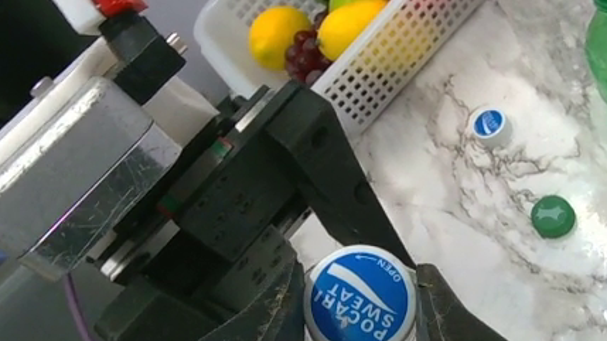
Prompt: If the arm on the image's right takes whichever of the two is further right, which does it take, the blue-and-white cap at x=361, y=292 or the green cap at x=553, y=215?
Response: the green cap

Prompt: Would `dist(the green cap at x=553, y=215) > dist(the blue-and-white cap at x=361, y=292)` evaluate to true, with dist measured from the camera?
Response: yes

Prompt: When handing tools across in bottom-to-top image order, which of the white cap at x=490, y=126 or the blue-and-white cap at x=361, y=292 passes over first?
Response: the blue-and-white cap

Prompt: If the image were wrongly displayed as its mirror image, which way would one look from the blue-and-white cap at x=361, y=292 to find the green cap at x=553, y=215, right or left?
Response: left

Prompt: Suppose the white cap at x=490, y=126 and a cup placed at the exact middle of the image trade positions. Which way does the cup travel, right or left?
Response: right

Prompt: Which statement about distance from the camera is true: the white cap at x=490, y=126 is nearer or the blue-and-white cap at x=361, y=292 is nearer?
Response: the blue-and-white cap is nearer

